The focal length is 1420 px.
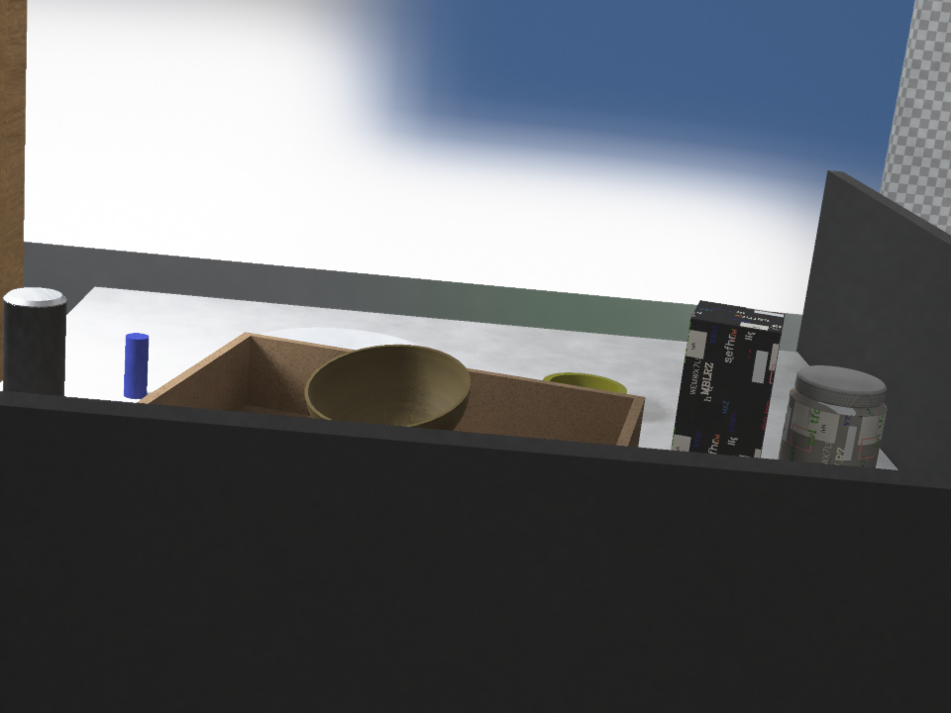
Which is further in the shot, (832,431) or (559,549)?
(832,431)

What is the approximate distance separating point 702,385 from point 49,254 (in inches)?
186.62

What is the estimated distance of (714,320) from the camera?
1.172 metres

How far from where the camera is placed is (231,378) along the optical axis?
1.363m

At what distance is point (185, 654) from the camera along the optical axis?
676 millimetres

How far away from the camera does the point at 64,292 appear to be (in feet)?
16.498

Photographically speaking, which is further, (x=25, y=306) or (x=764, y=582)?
(x=25, y=306)

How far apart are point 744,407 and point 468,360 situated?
531mm

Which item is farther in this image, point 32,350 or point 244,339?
point 244,339

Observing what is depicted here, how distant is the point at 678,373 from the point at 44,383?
76.5cm

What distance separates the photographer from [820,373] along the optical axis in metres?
1.248

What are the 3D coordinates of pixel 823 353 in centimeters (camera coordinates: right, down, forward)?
(42.6, -0.4, 173.8)

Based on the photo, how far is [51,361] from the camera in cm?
124.3

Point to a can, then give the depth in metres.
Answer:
[35,341], 1.230 metres

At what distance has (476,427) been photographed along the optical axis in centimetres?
137.1

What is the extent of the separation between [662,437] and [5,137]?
181.7cm

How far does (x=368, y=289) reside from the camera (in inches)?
217.28

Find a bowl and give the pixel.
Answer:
[391, 387]

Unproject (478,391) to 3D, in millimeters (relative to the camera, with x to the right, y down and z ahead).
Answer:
(3, 34, 1361)
